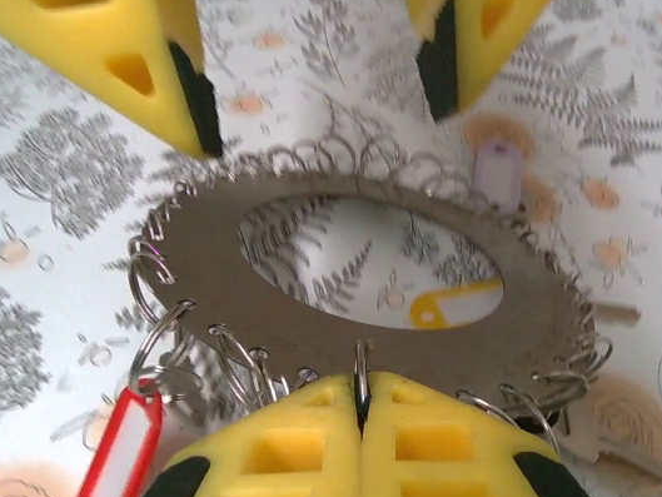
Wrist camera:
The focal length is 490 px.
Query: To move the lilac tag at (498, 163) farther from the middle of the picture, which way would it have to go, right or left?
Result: right
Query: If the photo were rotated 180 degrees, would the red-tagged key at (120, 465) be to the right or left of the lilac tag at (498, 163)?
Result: right
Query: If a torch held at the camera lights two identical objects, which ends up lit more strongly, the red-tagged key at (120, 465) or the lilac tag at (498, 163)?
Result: the red-tagged key
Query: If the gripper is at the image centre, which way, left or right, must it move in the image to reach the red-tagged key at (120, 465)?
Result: left
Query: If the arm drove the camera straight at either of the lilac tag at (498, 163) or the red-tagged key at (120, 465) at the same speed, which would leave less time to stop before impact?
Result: the red-tagged key
